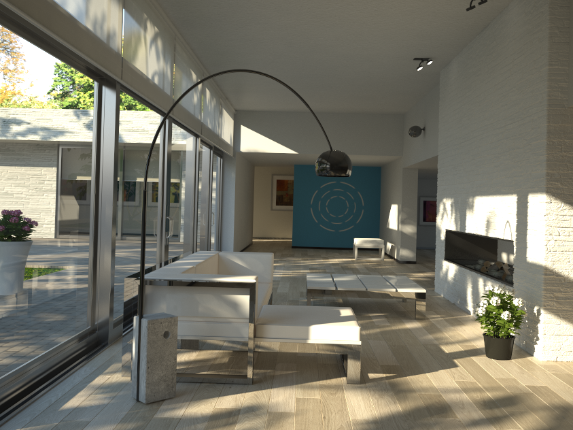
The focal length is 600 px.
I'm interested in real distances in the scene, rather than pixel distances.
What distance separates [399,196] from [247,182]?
4105 millimetres

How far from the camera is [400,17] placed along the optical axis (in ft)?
19.6

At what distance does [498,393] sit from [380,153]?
8.87m

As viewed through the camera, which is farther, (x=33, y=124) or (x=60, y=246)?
(x=60, y=246)

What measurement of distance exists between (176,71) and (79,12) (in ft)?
9.63

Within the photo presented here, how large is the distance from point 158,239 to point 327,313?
273 cm

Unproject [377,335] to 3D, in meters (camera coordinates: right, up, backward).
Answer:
(0.82, -1.07, -5.42)

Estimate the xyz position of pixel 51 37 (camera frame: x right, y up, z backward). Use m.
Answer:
(-1.45, 1.10, -3.73)

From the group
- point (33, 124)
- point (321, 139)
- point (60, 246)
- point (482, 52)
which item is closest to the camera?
point (33, 124)

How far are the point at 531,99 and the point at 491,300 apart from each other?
1.69 meters

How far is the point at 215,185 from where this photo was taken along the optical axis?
38.4 ft

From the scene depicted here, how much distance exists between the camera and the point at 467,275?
6.69 meters

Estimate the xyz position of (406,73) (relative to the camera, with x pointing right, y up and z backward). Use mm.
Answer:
(1705, 2009, -8467)

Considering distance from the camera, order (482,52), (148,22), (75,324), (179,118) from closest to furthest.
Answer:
(75,324) < (148,22) < (482,52) < (179,118)

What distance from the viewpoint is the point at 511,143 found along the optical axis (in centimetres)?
536

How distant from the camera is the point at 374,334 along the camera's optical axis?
544 cm

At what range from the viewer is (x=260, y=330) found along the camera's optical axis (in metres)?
3.93

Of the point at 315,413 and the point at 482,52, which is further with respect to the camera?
the point at 482,52

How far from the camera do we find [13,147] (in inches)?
133

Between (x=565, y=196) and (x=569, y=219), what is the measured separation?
176mm

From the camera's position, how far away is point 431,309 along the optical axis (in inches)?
269

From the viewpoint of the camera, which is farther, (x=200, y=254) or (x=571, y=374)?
(x=200, y=254)

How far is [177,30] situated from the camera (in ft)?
22.0
